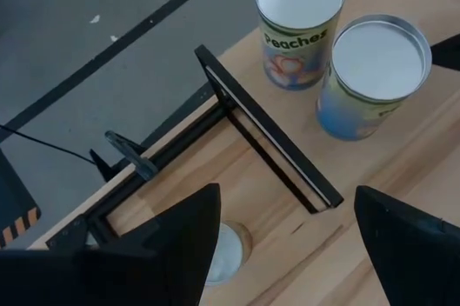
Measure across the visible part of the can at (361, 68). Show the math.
True size ≈ 6.4 cm
Edge pixels: (334, 41), (398, 106)
Size in pixels = sqrt((398 - 334)^2 + (106 - 41)^2) = 91 px
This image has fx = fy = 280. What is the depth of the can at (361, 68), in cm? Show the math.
Distance = focal length * true size / size in pixels = 280 * 6.4 / 91 = 19.7 cm
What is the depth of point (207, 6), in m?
1.496
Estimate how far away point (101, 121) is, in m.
1.363
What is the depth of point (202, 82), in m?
1.384
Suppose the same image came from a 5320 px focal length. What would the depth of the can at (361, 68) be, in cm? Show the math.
Distance = focal length * true size / size in pixels = 5320 * 6.4 / 91 = 374.2 cm
